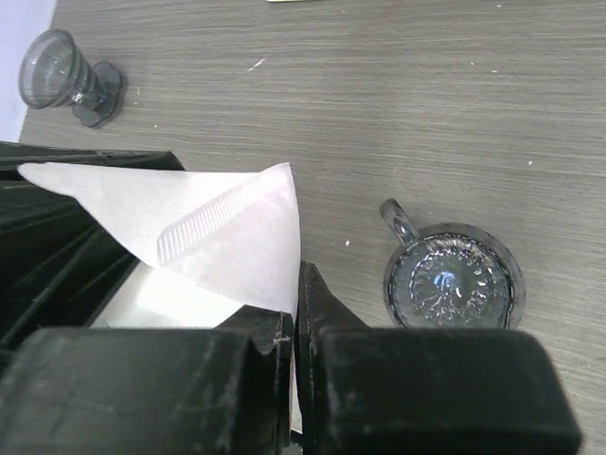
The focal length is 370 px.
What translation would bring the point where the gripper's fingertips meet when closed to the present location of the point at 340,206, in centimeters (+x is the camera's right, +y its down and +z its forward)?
(3.9, -3.9, 22.1)

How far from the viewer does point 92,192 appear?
11.4cm

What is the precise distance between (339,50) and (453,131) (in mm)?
152

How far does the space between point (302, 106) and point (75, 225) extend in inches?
12.70

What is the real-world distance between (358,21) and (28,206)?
0.384 metres

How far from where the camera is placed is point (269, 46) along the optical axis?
0.432m

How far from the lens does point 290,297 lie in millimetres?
103

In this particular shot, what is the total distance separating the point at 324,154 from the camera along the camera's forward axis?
15.15 inches

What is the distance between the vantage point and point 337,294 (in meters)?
0.359

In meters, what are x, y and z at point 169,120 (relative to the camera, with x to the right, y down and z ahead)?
(-0.175, -0.137, 0.476)

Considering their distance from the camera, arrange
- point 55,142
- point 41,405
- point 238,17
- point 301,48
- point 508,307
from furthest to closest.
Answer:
point 55,142, point 238,17, point 301,48, point 508,307, point 41,405

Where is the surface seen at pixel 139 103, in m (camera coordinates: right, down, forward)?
(-0.224, -0.168, 0.501)

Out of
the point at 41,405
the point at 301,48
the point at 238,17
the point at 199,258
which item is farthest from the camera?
the point at 238,17

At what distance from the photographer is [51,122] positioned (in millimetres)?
570

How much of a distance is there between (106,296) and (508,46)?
37.4 centimetres

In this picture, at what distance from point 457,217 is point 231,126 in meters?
0.270

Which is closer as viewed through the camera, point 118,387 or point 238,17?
point 118,387

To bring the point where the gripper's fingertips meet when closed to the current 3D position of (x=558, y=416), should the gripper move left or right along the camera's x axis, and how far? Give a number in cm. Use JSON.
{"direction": "right", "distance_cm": 2.3}

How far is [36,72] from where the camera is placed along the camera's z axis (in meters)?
0.473

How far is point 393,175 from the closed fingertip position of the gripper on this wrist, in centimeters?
23.3

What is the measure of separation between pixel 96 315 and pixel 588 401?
0.335 meters

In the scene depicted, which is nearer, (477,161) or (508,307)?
(508,307)

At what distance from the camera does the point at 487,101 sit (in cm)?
33.1

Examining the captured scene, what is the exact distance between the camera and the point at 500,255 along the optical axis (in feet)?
0.751

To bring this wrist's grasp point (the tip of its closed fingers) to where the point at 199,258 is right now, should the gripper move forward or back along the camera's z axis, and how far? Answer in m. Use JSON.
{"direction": "back", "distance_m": 0.025}

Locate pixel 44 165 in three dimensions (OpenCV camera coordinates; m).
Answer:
(-0.080, -0.019, 0.112)

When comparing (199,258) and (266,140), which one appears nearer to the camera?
(199,258)
